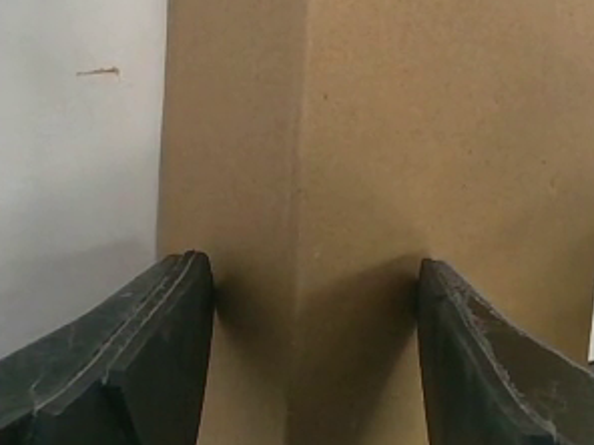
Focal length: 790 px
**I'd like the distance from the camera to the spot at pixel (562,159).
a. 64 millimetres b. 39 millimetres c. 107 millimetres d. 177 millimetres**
d

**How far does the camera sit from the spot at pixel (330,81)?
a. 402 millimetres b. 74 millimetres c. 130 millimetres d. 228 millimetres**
c

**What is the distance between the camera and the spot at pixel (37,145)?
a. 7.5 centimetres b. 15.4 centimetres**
b

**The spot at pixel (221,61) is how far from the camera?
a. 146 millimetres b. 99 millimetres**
a

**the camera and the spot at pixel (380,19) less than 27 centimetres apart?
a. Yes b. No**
a

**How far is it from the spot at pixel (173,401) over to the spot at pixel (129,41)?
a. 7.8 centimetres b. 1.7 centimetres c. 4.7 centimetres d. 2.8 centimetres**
a

